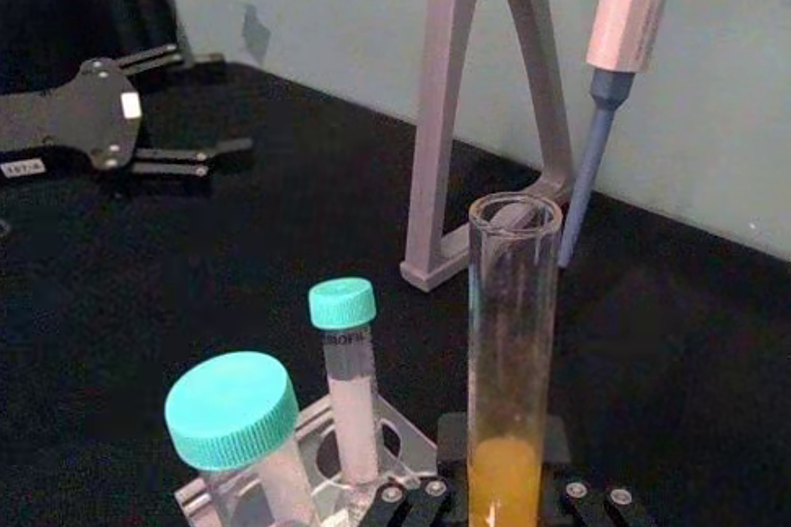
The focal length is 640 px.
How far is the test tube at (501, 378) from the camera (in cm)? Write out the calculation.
Real size ≈ 1.5 cm
Edge pixels: (469, 378), (548, 379)
Size in pixels = sqrt((548 - 469)^2 + (379 - 378)^2) = 79 px
Distance = focal length * real size / size in pixels = 640 * 1.5 / 79 = 12.2 cm
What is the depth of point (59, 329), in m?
0.392
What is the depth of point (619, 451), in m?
0.301
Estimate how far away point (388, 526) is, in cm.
12.5
